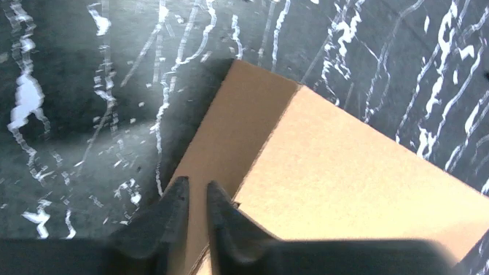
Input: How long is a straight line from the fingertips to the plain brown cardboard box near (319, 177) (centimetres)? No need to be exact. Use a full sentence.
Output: The Euclidean distance from the gripper fingertips to the plain brown cardboard box near (319, 177) is 6 centimetres.
